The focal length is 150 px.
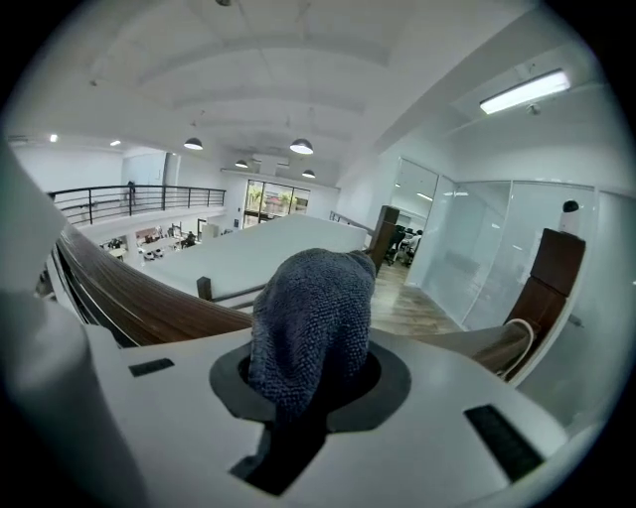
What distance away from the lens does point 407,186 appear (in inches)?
92.32

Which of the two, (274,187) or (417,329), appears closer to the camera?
(417,329)

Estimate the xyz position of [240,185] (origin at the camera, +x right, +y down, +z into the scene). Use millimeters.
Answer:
(-3903, -3353, 6854)

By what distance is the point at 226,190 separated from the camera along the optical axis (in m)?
6.90

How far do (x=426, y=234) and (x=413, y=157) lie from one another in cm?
145.0

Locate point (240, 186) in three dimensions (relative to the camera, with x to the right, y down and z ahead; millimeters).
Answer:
(-3901, -3301, 6862)

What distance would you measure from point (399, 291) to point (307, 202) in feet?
19.54

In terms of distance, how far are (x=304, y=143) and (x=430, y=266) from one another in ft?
11.87

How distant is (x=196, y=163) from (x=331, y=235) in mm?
6815

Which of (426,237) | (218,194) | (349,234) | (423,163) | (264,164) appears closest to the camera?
(349,234)

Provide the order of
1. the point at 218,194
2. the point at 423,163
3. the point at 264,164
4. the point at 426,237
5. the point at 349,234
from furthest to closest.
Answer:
the point at 218,194 → the point at 264,164 → the point at 426,237 → the point at 423,163 → the point at 349,234

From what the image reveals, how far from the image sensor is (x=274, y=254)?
5.308ft

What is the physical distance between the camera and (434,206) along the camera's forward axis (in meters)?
2.34

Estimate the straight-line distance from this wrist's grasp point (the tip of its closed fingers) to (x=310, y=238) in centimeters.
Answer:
145.9

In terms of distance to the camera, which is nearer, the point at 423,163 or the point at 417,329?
the point at 417,329

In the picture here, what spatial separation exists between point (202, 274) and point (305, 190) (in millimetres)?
6285

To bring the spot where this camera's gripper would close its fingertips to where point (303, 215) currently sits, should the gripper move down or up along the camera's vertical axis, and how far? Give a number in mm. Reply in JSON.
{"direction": "up", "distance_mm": 406}

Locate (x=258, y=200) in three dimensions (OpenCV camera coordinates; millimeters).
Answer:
(-3009, -2556, 7256)

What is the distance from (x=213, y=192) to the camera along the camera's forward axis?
6.11 metres

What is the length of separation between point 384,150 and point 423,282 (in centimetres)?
266.3

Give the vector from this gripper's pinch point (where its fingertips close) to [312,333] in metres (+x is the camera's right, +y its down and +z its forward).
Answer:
(0.005, -0.012, -0.039)

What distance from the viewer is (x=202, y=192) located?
5451mm

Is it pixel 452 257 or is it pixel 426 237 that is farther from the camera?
pixel 426 237

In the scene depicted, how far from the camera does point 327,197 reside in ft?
23.05

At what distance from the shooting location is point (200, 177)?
510.1 centimetres

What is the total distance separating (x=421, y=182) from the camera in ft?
7.51

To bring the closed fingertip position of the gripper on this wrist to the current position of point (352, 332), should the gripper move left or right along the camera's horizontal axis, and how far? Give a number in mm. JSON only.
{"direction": "right", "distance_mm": 26}
